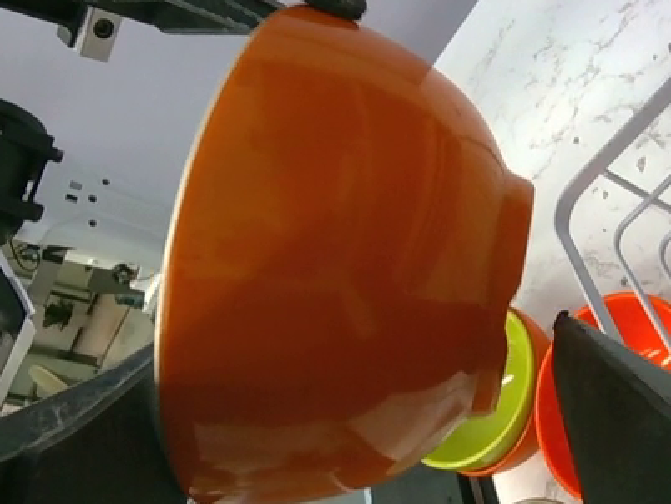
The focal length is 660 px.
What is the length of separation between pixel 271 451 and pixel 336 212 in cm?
4.2

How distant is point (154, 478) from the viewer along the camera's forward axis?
0.109 metres

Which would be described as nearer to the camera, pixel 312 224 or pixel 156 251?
pixel 312 224

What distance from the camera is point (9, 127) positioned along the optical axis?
0.473m

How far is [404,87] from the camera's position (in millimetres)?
123

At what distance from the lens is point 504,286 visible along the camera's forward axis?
4.90 inches

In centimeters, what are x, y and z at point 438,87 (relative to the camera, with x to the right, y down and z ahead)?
(2.1, -3.3, 13.1)

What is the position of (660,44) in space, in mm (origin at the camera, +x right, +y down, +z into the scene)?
(229, -147, 439)

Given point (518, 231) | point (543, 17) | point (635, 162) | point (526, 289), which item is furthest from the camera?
point (543, 17)

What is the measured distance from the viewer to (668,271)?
369mm

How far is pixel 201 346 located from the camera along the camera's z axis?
10.4 centimetres

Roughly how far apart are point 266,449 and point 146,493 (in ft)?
0.064

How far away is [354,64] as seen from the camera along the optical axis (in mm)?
121

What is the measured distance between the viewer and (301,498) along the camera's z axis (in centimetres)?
12.5

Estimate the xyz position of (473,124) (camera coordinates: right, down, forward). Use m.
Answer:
(0.028, -0.026, 0.132)

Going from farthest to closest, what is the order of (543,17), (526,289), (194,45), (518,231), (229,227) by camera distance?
(194,45)
(543,17)
(526,289)
(518,231)
(229,227)

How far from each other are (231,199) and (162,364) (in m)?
0.028

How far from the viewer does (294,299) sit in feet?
0.343

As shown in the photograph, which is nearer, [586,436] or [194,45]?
[586,436]

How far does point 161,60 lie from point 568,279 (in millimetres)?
546

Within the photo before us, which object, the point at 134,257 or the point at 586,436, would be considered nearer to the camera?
the point at 586,436

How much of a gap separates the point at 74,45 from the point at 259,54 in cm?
11.3

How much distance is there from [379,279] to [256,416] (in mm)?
30
